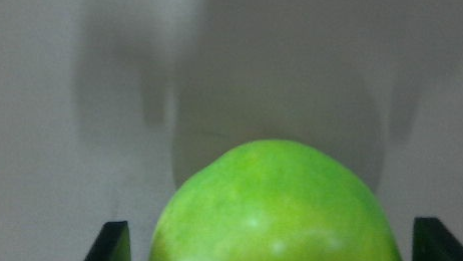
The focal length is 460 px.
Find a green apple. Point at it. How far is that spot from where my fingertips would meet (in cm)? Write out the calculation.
Where the fingertips would meet: pixel (268, 230), depth ≈ 16.0 cm
Green apple: pixel (278, 222), depth ≈ 14.4 cm
Forward = object depth − fingertip depth = 14.4 − 16.0 = -1.6 cm
Right of the fingertips ≈ 0.2 cm
Down from the fingertips ≈ -0.8 cm
Distance = √(forward² + right² + down²) = √((-1.6)² + 0.2² + (-0.8)²) = 1.8 cm
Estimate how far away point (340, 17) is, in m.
0.166
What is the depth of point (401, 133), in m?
0.180
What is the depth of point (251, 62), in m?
0.170
